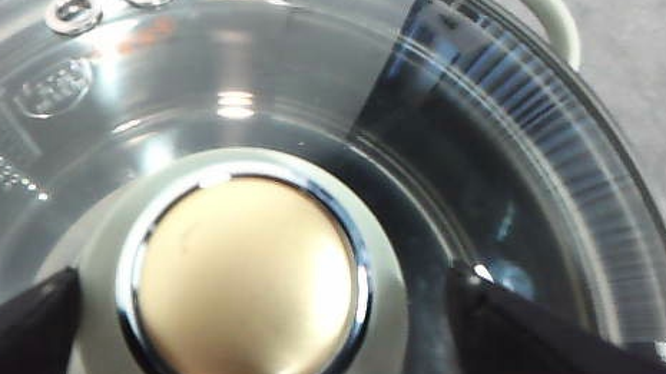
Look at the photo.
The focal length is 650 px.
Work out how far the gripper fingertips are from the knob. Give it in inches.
0.8 in, roughly.
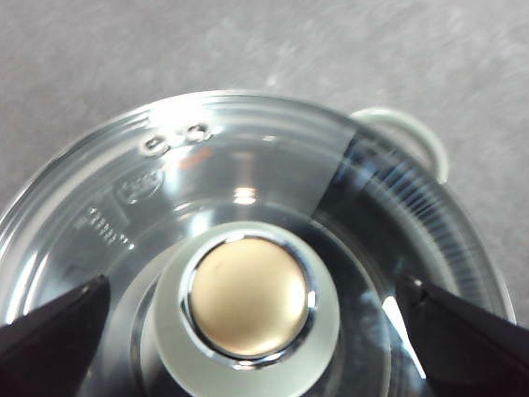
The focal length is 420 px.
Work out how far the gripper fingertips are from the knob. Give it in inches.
0.3 in, roughly.
